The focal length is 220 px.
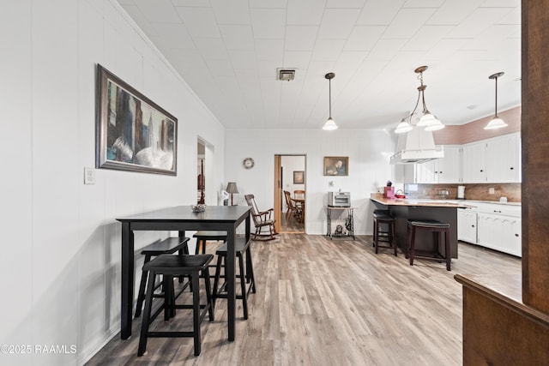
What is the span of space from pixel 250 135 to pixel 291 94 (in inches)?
88.8

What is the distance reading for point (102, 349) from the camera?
5.28 feet

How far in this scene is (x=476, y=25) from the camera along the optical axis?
1954 mm

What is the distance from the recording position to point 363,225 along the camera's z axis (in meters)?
5.43

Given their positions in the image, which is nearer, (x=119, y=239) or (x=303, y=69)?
(x=119, y=239)

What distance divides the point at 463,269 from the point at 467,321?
3270mm

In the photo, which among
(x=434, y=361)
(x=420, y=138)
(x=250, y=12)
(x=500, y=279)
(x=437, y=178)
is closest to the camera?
(x=500, y=279)

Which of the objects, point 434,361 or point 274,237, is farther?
point 274,237

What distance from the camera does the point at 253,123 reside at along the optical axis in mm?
4969

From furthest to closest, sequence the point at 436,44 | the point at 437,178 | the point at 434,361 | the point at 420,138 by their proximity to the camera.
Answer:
the point at 437,178, the point at 420,138, the point at 436,44, the point at 434,361

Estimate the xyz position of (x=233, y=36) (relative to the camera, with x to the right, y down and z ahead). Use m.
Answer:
(-0.38, -1.38, 2.10)

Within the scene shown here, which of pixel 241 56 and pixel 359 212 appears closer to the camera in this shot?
pixel 241 56

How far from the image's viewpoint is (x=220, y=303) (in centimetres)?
226

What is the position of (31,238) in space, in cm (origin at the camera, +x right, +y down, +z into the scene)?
(-124, 28, 114)

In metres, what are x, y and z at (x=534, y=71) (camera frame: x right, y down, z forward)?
(0.63, -0.27, 0.54)

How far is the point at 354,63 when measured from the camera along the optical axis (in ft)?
8.41

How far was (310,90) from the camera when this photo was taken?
3268 millimetres

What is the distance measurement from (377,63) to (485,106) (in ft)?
9.68

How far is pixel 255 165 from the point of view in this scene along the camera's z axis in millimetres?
5496

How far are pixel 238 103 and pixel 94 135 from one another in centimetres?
254

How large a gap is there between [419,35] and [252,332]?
3.02 metres

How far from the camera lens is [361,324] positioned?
6.30 feet

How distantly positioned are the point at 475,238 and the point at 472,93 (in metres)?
2.71
